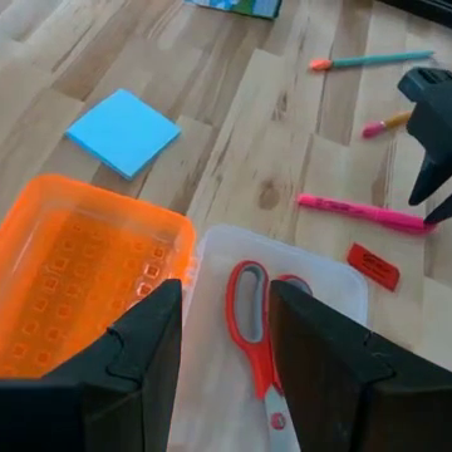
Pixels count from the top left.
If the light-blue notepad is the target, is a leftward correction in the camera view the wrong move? No
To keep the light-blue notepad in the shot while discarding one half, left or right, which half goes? Right
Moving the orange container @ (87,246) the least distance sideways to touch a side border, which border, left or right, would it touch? Left
